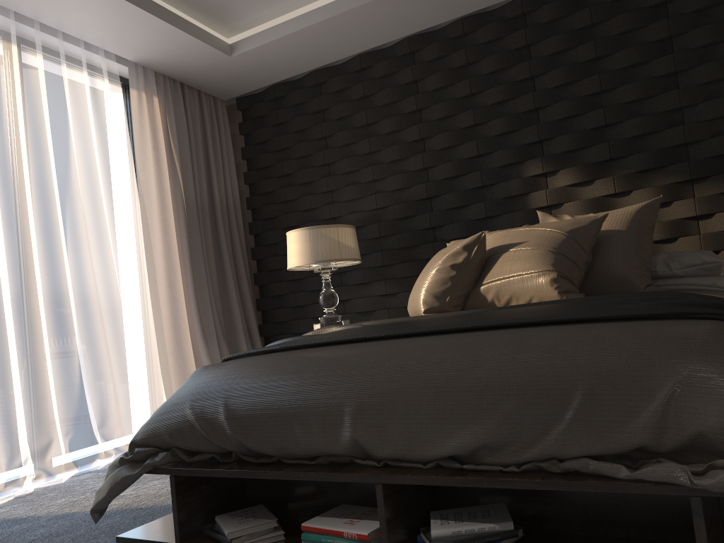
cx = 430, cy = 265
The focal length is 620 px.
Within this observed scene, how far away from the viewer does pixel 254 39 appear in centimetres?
409

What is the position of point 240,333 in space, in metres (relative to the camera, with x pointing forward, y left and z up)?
(4.51, 1.38, -0.49)

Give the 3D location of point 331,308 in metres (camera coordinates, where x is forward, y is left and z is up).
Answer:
(3.87, 0.61, -0.27)

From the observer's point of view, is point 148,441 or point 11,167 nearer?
point 148,441

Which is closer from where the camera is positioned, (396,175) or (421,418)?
(421,418)

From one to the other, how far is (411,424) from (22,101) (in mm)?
3073

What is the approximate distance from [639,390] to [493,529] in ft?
1.68

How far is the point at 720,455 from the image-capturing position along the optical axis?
51.5 inches

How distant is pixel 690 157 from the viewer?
3.38 metres

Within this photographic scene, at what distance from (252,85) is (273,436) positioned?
3533mm

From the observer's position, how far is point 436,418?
1598 millimetres

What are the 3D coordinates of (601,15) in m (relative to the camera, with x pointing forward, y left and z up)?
(3.57, -0.98, 1.43)

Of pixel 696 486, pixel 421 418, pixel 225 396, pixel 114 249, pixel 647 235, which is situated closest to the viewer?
pixel 696 486

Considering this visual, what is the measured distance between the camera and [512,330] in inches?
69.1

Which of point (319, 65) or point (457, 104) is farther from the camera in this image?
point (319, 65)

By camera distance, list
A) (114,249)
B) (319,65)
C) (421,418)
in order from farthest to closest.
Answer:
(319,65) > (114,249) > (421,418)

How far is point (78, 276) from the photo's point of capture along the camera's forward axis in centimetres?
354

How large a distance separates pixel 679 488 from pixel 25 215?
332cm

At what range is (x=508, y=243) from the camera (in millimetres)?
2847

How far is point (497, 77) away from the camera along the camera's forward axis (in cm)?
390

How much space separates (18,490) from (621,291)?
3048mm

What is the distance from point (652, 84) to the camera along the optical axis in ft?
11.3

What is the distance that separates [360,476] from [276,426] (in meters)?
0.34
